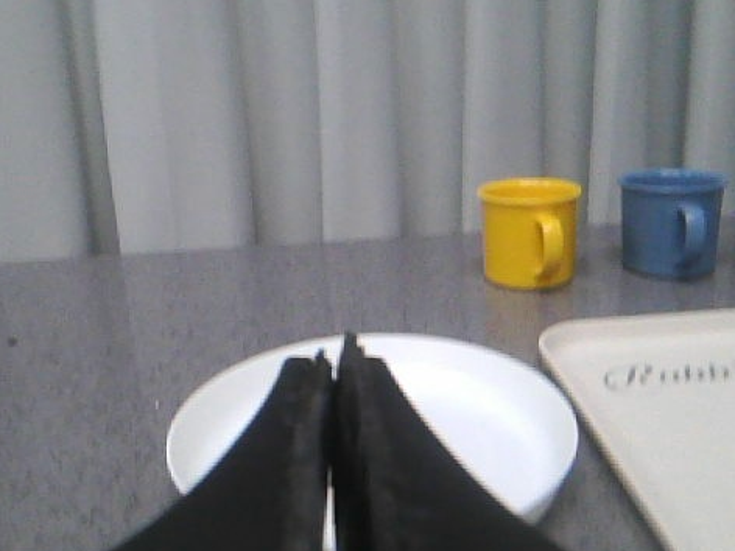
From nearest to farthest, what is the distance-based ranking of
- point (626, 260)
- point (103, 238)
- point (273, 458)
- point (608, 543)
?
point (273, 458)
point (608, 543)
point (626, 260)
point (103, 238)

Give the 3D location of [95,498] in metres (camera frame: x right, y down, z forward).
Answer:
(-0.120, 0.098, 0.339)

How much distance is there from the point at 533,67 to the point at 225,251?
0.337m

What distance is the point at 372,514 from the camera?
0.081m

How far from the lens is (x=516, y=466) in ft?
1.141

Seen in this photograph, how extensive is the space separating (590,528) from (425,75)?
490 mm

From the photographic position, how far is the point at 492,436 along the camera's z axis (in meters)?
0.373

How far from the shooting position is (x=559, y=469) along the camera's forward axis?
317 millimetres

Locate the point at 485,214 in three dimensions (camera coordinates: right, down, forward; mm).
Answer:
(90, -47, 586)

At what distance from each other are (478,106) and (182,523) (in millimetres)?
670

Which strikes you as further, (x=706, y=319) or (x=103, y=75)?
(x=103, y=75)

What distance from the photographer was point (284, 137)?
2.344 feet

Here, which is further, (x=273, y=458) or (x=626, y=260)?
(x=626, y=260)

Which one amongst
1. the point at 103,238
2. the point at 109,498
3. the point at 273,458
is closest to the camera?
the point at 273,458

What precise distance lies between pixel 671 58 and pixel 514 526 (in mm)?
722

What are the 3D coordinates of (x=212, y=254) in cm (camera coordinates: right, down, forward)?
(-14.8, -2.0, 72.2)

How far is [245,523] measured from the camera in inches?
2.87

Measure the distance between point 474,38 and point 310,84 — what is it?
0.508 ft

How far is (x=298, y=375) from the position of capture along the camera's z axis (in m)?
0.115

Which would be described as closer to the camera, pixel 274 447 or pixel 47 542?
pixel 274 447

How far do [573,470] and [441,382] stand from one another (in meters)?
0.095

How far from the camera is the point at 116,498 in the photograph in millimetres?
339

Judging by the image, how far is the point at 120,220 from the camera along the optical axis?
2.347 feet
